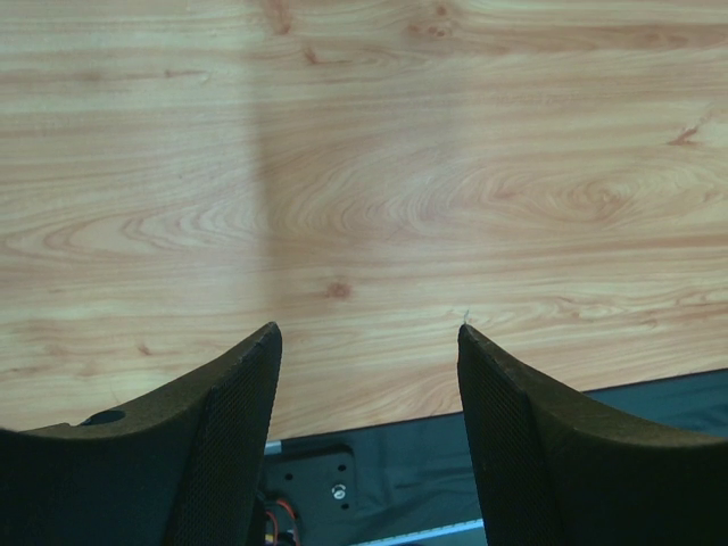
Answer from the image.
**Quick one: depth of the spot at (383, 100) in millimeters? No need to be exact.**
259 millimeters

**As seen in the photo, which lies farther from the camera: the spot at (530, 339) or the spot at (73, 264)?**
The spot at (530, 339)

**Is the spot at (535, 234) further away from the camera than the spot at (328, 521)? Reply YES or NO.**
NO

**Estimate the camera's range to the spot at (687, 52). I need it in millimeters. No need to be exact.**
283 millimeters

